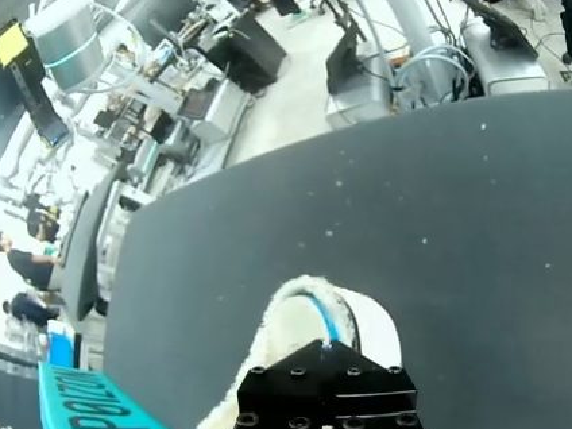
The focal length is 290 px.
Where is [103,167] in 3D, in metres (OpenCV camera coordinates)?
(-2.509, -0.680, 3.280)

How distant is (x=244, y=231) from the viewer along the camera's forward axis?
28.7 centimetres

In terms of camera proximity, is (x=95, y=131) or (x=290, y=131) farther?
(x=95, y=131)

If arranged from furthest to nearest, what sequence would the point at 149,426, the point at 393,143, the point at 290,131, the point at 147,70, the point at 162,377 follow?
the point at 147,70 → the point at 290,131 → the point at 162,377 → the point at 149,426 → the point at 393,143

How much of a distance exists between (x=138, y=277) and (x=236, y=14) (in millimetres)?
2101

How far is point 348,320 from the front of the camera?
0.415ft

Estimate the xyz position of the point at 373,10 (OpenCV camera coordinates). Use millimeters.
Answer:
(576, -1556, 1663)

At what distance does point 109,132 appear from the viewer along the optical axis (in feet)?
9.679

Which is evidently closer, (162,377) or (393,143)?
(393,143)

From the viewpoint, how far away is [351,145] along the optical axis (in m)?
0.243

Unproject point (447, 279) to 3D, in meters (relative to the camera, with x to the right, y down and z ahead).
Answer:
(0.096, 0.038, 0.148)

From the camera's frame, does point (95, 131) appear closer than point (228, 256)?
No

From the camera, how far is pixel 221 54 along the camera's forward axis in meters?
1.785

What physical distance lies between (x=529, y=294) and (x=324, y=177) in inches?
7.29

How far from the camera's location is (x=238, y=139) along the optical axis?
1932 millimetres

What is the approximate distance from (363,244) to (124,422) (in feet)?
1.125

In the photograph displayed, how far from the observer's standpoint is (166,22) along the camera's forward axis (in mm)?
1565

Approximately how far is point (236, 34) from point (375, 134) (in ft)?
6.286

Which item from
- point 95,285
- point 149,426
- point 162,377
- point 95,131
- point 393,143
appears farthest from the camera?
point 95,131

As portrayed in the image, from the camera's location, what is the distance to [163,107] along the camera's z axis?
6.086 feet

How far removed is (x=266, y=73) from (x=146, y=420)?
82.95 inches

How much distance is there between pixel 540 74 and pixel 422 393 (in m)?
0.926

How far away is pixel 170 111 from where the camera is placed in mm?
1888
